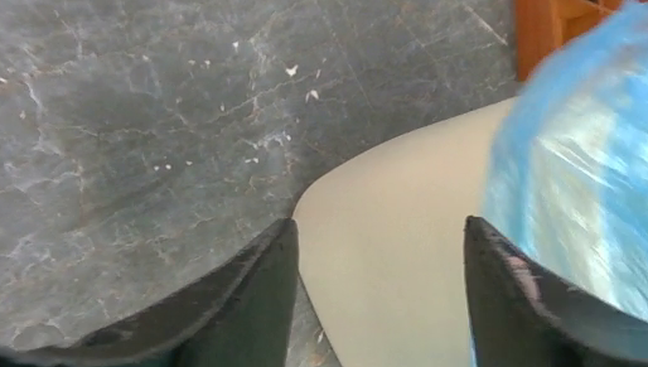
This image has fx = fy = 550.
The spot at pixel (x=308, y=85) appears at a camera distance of 42.1 cm.
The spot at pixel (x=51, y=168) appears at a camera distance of 33.2 cm.
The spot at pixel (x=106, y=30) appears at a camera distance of 35.3 cm.
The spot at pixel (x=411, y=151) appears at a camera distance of 30.7 cm.
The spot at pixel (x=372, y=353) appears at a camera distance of 34.5 cm.
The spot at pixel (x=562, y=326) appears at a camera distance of 7.2 cm.
